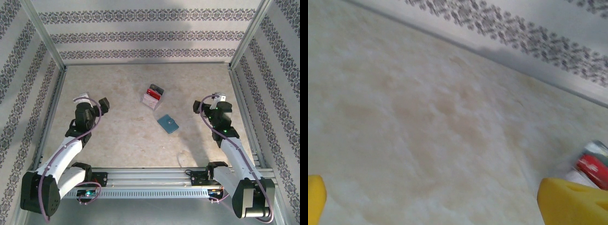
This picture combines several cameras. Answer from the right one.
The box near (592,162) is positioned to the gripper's right.
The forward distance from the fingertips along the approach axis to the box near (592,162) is 0.178m.
